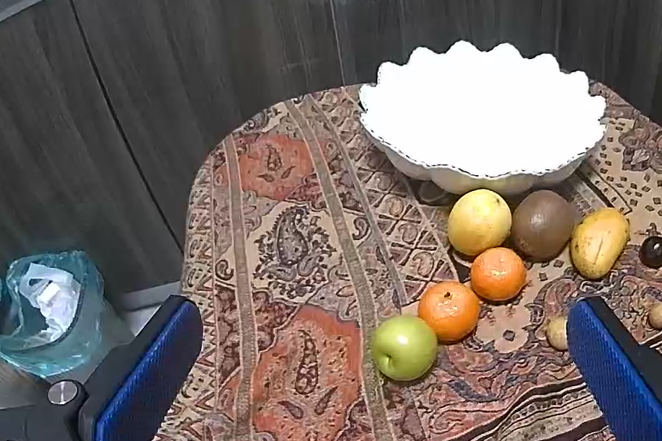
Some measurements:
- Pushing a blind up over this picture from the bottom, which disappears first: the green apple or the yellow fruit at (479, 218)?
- The green apple.
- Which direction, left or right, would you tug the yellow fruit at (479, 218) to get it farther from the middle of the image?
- Right.
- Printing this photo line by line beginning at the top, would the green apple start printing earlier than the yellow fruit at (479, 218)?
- No.
